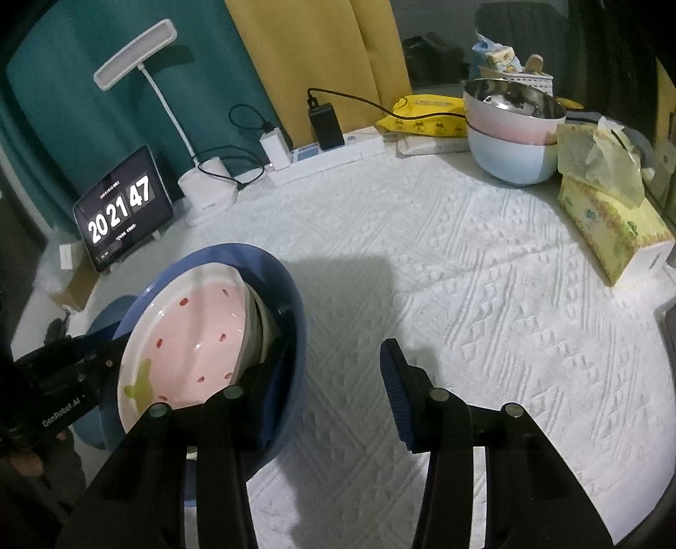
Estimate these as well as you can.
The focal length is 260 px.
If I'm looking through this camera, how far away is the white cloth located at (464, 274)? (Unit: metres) 0.190 metres
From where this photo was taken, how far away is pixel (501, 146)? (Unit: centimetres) 19.0 centimetres
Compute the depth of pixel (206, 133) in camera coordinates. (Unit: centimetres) 37.2 centimetres
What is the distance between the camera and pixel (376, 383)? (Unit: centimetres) 16.0 centimetres
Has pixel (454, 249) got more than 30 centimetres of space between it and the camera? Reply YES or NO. NO
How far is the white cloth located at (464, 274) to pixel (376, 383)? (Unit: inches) 4.3 inches
